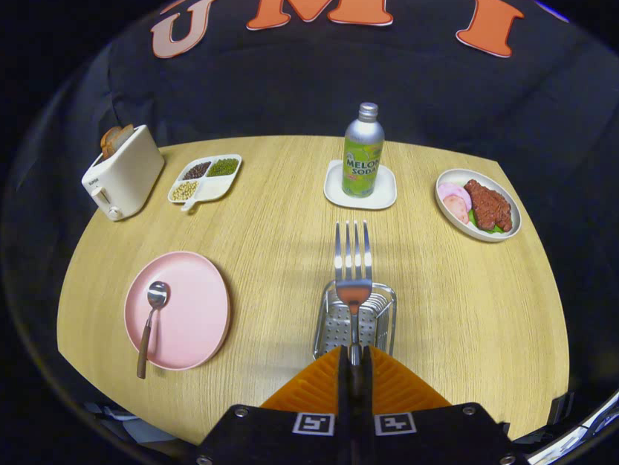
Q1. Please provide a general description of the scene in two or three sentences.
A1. A wooden table set against a black cloth backdrop holds several food-related items, including a white toaster with bread, a divided dish, a bottle on a white tray, a bowl of food, and a pink plate with a spoon resting on it. A perforated metal basket sits near the front of the table. In the foreground, a gripper with orange fingers holds a fork upright, and large orange letters appear at the top of the image.

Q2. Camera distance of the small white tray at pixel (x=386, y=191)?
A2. Estimated at 0.451 m.

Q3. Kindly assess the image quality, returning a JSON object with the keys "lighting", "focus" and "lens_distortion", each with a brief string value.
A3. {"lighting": "bright and fairly even on the table, with dark surroundings", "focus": "generally clear", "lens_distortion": "noticeable wide-angle curvature"}

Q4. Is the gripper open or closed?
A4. The gripper is closed around the handle of a fork.

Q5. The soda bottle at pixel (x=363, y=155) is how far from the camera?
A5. That's 0.353 m.

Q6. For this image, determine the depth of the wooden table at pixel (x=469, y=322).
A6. It's roughly 0.271 m from the lens.

